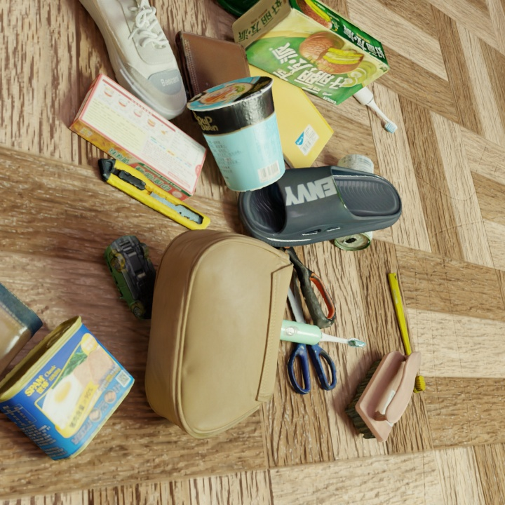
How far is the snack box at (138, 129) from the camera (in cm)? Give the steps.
Edges: (83, 100), (199, 176)
Real size across the view ≈ 16.2 cm
Size in pixels = √((199 - 83)² + (176 - 100)²) = 139 px
Focal length ≈ 640 px
Distance = focal length · real size / size in pixels = 640 · 16.2 / 139 = 74.6 cm
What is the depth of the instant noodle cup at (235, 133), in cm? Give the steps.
Edges: (224, 82), (264, 187)
Real size across the view ≈ 14.1 cm
Size in pixels = √((264 - 224)² + (187 - 82)²) = 112 px
Distance = focal length · real size / size in pixels = 640 · 14.1 / 112 = 80.6 cm
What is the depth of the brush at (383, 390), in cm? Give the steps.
Edges: (419, 351), (364, 437)
Real size across the view ≈ 14.0 cm
Size in pixels = √((419 - 364)² + (437 - 351)²) = 102 px
Distance = focal length · real size / size in pixels = 640 · 14.0 / 102 = 87.8 cm
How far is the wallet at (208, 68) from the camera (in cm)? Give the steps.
Edges: (180, 31), (200, 93)
Real size across the view ≈ 8.7 cm
Size in pixels = √((200 - 180)² + (93 - 31)²) = 65 px
Distance = focal length · real size / size in pixels = 640 · 8.7 / 65 = 85.7 cm
